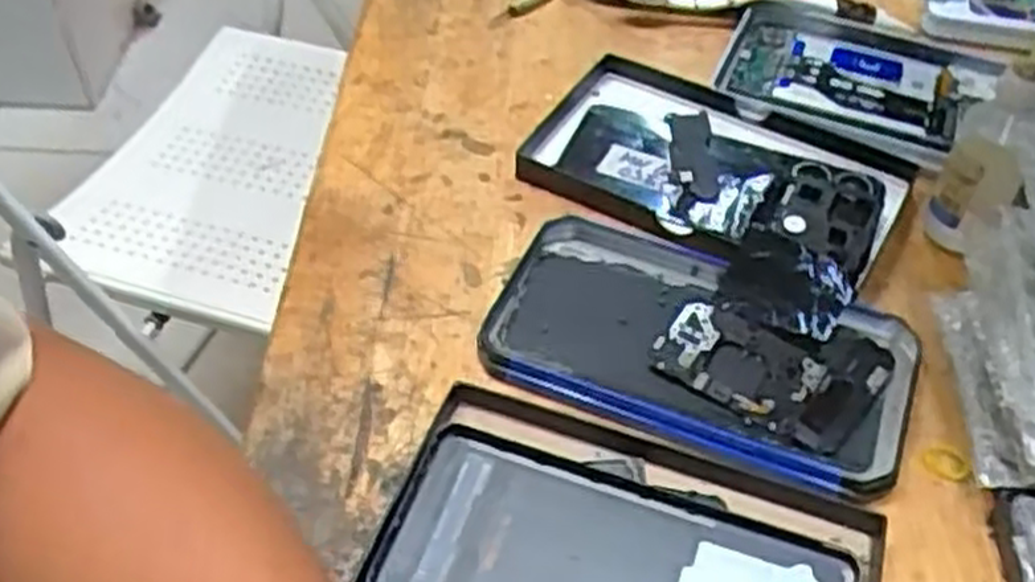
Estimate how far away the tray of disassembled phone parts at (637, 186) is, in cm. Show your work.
Endpoints: (550, 113), (886, 237)
Real size ≈ 17.8 cm
Size in pixels = √((886 - 550)² + (237 - 113)²) = 358 px
Focal length ≈ 1020 px
Depth = focal length · real size / size in pixels = 1020 · 17.8 / 358 = 50.7 cm
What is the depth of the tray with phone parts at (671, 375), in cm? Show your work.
Endpoints: (500, 291), (907, 423)
Real size ≈ 18.3 cm
Size in pixels = √((907 - 500)² + (423 - 291)²) = 428 px
Depth = focal length · real size / size in pixels = 1020 · 18.3 / 428 = 43.6 cm
